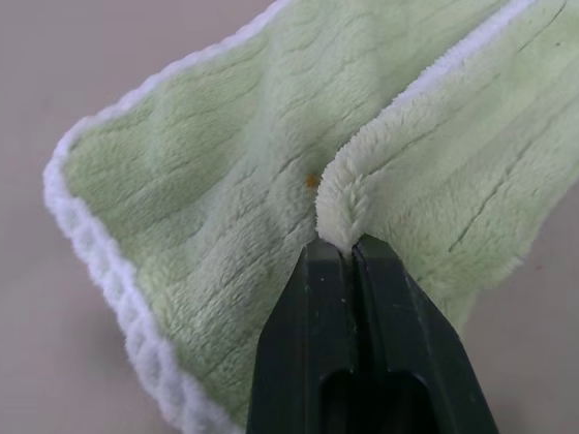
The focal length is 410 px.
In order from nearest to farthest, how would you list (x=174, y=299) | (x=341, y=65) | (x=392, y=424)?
(x=392, y=424) < (x=174, y=299) < (x=341, y=65)

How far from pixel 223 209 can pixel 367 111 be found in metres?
0.05

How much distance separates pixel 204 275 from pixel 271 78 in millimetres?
63

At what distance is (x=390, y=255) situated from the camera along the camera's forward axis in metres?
0.08

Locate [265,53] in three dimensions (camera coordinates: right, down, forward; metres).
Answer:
(-0.008, -0.051, 0.126)

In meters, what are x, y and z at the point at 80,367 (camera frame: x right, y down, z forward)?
(-0.047, 0.034, 0.094)

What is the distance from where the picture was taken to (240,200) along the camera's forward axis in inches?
4.06

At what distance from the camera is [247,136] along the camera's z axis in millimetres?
112

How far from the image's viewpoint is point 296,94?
116 millimetres

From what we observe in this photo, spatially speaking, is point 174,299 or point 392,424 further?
point 174,299

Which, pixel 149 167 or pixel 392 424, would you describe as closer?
pixel 392 424

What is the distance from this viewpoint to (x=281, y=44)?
0.13 metres

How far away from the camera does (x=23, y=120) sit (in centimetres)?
12.1

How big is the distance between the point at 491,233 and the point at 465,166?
0.02 meters

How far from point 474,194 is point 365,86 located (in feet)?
0.14

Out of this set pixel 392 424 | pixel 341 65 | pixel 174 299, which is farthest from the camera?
pixel 341 65

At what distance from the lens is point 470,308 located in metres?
0.10

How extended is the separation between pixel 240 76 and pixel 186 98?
0.02 meters

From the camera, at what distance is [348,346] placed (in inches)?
2.38

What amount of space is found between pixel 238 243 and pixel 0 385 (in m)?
0.06

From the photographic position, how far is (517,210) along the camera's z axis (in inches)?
4.23

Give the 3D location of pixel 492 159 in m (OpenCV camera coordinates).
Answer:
(0.057, -0.016, 0.112)
